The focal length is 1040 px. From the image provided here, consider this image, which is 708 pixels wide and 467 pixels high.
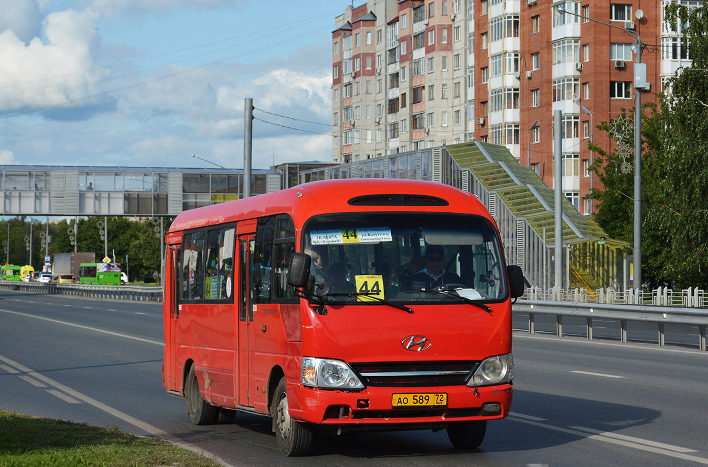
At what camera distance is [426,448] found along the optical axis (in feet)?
30.7

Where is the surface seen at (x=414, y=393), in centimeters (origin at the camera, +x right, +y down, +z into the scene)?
(48, 127, 827)

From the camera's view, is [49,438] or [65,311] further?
[65,311]

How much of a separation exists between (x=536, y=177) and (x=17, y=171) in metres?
34.1

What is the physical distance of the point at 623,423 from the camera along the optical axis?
35.3 ft

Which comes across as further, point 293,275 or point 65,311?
point 65,311

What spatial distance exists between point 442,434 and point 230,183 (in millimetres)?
61620

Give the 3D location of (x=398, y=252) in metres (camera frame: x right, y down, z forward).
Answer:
(0.37, 0.16, 8.79)

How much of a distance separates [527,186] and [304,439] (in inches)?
1763

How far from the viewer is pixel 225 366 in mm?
10656

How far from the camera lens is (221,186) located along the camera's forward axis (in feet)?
232

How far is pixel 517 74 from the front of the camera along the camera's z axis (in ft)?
253

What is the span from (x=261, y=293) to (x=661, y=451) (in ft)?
12.5

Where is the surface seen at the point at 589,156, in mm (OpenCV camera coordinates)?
(16183, -5300, 71875)

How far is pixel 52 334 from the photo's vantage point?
28.1 m

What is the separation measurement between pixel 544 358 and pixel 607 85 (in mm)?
54526

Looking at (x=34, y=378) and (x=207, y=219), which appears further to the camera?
(x=34, y=378)

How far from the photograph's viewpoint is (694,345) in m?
22.8

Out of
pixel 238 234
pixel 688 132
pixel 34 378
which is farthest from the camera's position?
pixel 688 132

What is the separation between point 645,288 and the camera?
52625 millimetres

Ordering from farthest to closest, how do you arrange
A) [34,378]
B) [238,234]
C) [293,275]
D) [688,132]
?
[688,132], [34,378], [238,234], [293,275]

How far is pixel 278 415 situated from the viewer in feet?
29.9

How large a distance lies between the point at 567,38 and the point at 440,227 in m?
65.6
